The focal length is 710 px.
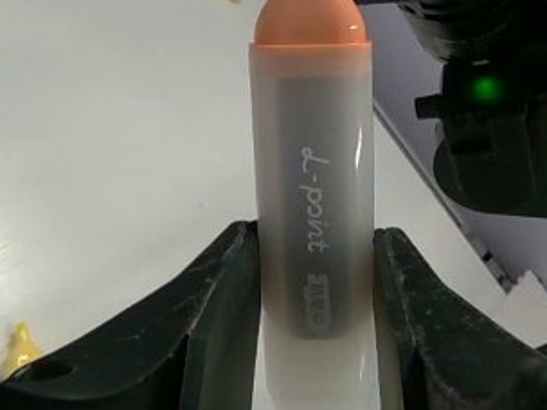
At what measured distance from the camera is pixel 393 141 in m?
0.758

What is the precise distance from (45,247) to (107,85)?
0.505 feet

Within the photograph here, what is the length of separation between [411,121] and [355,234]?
68.3 centimetres

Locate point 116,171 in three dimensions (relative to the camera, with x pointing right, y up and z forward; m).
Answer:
(-0.111, 0.024, 0.514)

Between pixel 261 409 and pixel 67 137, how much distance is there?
0.756ft

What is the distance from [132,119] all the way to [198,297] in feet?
1.514

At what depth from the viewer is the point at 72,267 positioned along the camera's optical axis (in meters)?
0.458

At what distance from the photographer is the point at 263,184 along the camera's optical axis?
143 mm

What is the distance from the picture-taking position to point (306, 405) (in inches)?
6.01

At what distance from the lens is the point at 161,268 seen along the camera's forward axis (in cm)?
49.6

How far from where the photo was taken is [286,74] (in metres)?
0.133

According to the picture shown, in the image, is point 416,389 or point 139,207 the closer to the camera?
point 416,389

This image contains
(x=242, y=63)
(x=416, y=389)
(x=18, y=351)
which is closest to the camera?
(x=416, y=389)

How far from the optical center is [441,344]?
0.083m

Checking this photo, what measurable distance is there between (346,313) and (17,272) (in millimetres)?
332

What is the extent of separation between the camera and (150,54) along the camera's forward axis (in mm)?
595

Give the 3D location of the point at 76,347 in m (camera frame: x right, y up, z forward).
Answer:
(-0.023, -0.017, 0.088)

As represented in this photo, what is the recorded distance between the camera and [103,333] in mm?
93

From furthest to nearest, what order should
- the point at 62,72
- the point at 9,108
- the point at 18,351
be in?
the point at 62,72 → the point at 9,108 → the point at 18,351

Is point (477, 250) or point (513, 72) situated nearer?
point (513, 72)

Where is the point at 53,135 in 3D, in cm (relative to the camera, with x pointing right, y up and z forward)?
(-15.1, 4.8, 49.9)

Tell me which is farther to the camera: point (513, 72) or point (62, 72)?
point (62, 72)

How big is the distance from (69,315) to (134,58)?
0.773 feet
